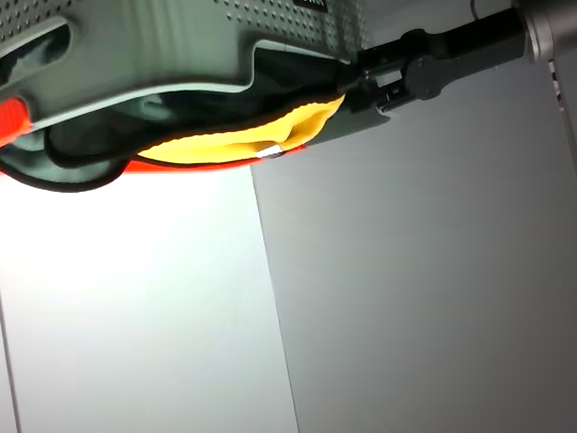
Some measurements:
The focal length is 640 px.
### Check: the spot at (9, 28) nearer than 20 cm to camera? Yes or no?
no

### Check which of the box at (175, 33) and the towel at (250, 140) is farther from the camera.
the towel

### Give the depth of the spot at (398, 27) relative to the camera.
about 79.0 cm

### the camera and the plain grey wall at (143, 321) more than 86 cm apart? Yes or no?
no

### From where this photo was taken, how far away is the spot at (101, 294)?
about 62.7 cm

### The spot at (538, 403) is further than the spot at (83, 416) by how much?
about 16.0 cm

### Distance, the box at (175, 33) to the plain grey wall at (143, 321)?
about 36.7 cm

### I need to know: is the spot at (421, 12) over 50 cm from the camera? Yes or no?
yes

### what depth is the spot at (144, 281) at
about 67.8 cm

